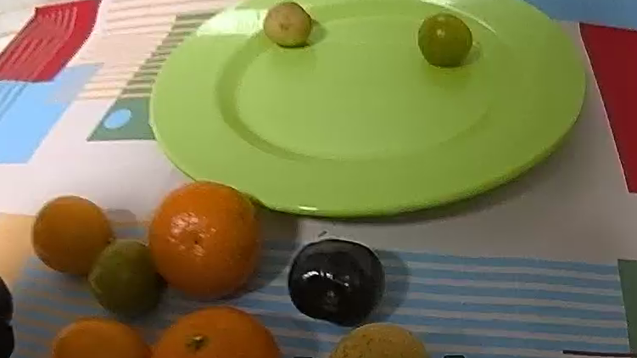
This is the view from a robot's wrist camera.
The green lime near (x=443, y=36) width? 2.8 cm.
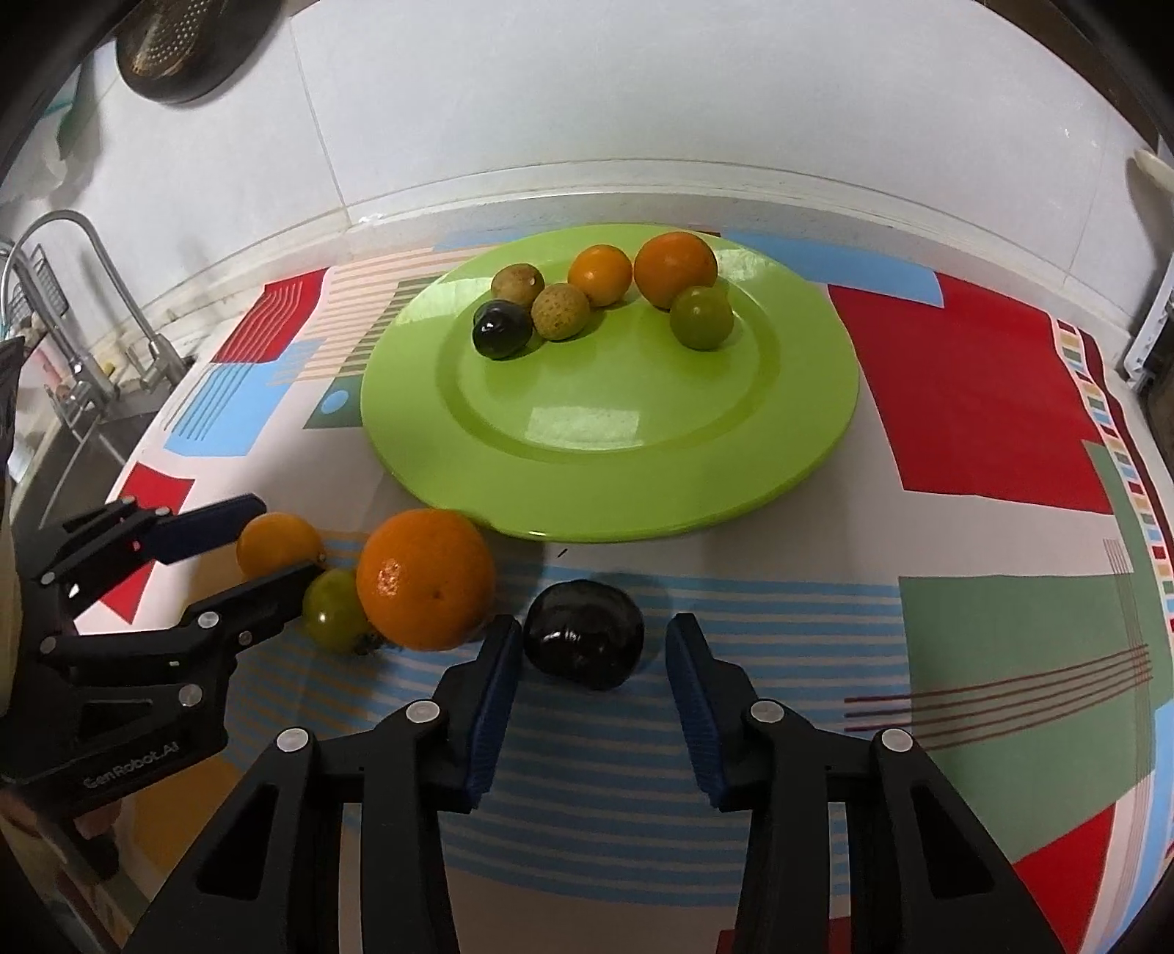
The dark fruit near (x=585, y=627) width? 3.0 cm.
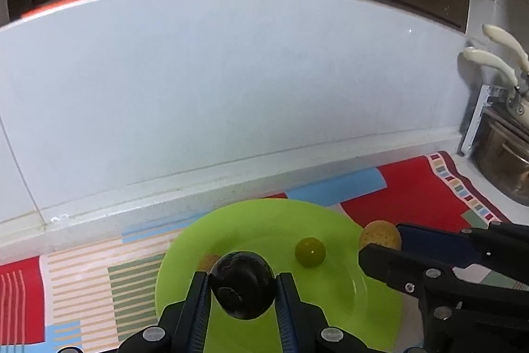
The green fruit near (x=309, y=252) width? 2.9 cm.
